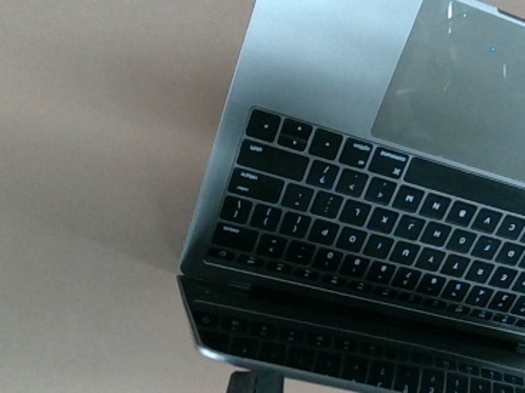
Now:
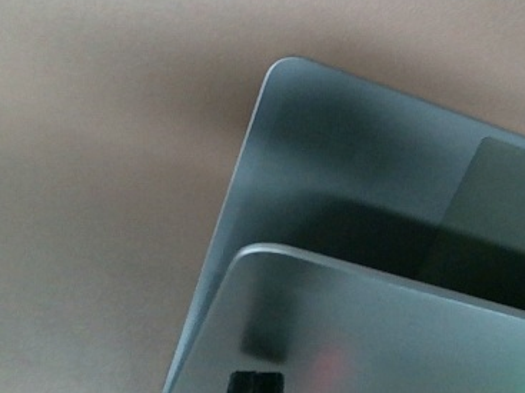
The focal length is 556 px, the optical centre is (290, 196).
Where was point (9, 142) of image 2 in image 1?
[84, 1]
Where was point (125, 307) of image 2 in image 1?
[167, 138]
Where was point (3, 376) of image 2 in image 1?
[71, 201]
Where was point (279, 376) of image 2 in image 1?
on the gripper
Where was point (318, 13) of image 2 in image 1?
out of view
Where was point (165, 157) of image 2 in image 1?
[199, 12]
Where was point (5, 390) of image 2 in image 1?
[72, 214]
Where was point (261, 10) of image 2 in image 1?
out of view
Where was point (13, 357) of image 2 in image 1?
[80, 184]
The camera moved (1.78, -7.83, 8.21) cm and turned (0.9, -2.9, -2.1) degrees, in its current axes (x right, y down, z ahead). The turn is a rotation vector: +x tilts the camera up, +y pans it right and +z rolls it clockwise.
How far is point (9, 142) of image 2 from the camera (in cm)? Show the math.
In image 1: (84, 1)
Lens distortion: small
Corrected for the turn = (84, 1) rotated by (-0.9, 2.9, 2.1) degrees = (123, 7)
Parallax in y = 7 - 142 = -135 px
Pixels from centre = 7 - 196 = -189 px
Depth = (focal length * move down - pixels from centre * move ahead) / parallax = (556 * (-7.83) - (-189) * 8.21) / (-135) = (-4353.48 - (-1551.69)) / (-135) = -2801.79 / (-135) = 20.8 cm
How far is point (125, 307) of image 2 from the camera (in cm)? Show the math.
In image 1: (167, 138)
Lens distortion: small
Corrected for the turn = (167, 138) rotated by (-0.9, 2.9, 2.1) degrees = (198, 143)
Parallax in y = 143 - 307 = -164 px
Pixels from centre = 143 - 196 = -53 px
Depth = (focal length * move down - pixels from centre * move ahead) / parallax = (556 * (-7.83) - (-53) * 8.21) / (-164) = (-4353.48 - (-435.13)) / (-164) = -3918.35 / (-164) = 23.9 cm
